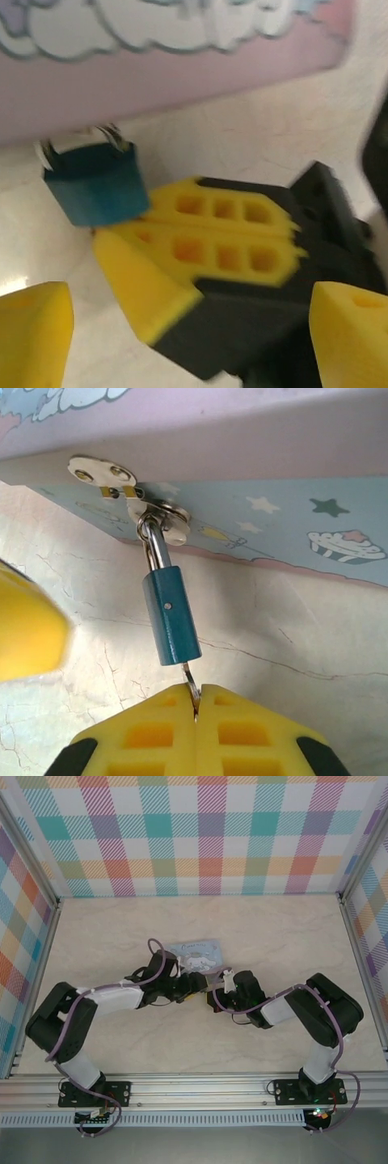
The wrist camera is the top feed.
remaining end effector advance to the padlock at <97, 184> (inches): 0.8
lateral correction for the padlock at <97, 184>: left
